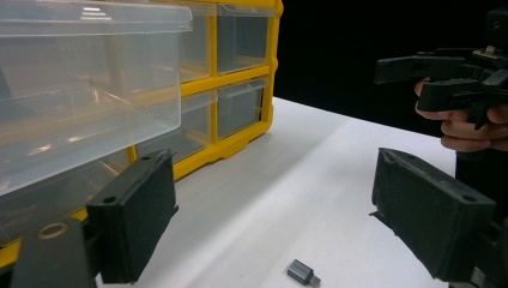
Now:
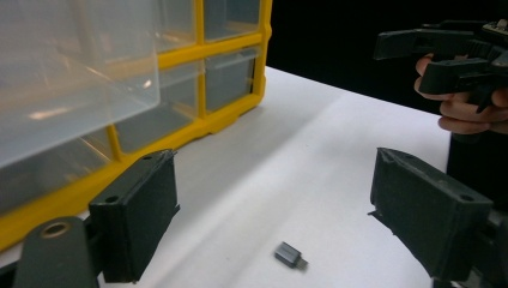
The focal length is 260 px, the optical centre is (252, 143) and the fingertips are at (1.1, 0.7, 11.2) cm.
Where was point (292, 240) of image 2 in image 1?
[304, 258]
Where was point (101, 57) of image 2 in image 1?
[129, 87]
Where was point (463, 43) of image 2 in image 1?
[456, 67]
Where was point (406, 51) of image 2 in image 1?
[404, 75]
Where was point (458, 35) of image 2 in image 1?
[451, 60]
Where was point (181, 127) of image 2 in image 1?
[194, 152]
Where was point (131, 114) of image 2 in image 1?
[153, 136]
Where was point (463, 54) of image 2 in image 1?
[457, 77]
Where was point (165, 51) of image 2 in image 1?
[182, 81]
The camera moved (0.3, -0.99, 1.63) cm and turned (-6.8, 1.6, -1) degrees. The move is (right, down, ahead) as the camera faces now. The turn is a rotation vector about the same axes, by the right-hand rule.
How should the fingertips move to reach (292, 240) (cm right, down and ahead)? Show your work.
In image 1: (304, 258)
Lens distortion: small
Without the rotation = (304, 258) rotated by (6.8, -1.6, 1) degrees = (293, 223)
Parallax in y = 223 - 240 = -17 px
Pixels from centre = 223 - 143 = 80 px
Depth = (focal length * move down - pixels from centre * move ahead) / parallax = (260 * (-0.99) - 80 * 1.63) / (-17) = (-257.4 - 130.4) / (-17) = -387.8 / (-17) = 22.8 cm
Right of the camera = (x - centre x) * depth / focal length = (292 - 252) * 22.8 / 260 = 3.5 cm
Down from the camera = (y - centre y) * depth / focal length = (240 - 143) * 22.8 / 260 = 8.5 cm
Offset = (right, down, depth) - fingertips = (3.5, 8.5, 22.8) - (1.1, 0.7, 11.2) = (2.4, 7.8, 11.6) cm
If I closed now, would that point be between the fingertips? no
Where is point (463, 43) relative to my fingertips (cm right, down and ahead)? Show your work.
In image 1: (456, 67)
Lens distortion: small
Without the rotation = (456, 67) rotated by (6.8, -1.6, 1) degrees = (454, 38)
Parallax in x = 454 - 463 = -9 px, too small to triangulate
Depth by eye: about 23.5 cm
Right of the camera = (x - centre x) * depth / focal length = (463 - 252) * 23.5 / 260 = 19.1 cm
Down from the camera = (y - centre y) * depth / focal length = (43 - 143) * 23.5 / 260 = -9.0 cm
Offset = (right, down, depth) - fingertips = (19.1, -9.0, 23.5) - (1.1, 0.7, 11.2) = (18.0, -9.7, 12.3) cm
If I closed now, would that point be between the fingertips? no
